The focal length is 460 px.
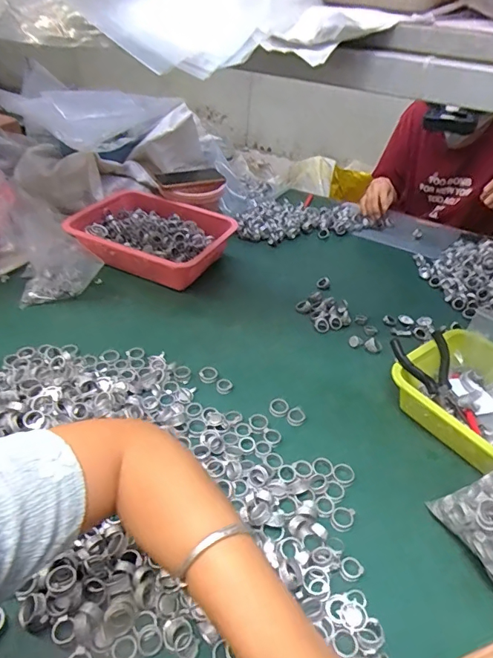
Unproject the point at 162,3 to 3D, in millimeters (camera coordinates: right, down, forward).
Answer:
(-96, -370, 520)

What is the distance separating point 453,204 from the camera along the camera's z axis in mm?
1190

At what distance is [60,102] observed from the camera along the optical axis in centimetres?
115.1

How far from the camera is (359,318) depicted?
844 mm

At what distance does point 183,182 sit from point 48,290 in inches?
15.14

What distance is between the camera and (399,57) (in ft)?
1.268

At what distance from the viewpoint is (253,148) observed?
2116 millimetres

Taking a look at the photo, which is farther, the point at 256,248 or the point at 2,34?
the point at 256,248

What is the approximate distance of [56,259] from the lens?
0.927 metres

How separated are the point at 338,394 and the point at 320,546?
0.246 meters

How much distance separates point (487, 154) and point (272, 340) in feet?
2.504

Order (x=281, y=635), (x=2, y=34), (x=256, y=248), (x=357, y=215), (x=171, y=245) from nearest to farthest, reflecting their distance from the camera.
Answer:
(x=281, y=635), (x=2, y=34), (x=171, y=245), (x=256, y=248), (x=357, y=215)

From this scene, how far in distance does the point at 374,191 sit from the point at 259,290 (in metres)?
0.432

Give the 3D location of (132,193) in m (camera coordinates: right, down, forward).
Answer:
(-0.261, -0.310, 1.049)

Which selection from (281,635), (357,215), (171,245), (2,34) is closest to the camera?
(281,635)

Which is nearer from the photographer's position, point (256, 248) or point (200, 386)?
point (200, 386)

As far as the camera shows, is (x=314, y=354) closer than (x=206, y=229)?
Yes

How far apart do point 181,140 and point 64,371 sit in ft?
2.157

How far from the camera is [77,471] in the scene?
29.9 cm

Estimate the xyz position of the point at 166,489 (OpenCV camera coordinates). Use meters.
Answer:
(-0.056, 0.112, 0.321)

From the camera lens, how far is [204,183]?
102.9cm

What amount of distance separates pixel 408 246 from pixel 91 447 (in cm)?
92.4

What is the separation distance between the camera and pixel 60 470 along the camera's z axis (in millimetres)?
291
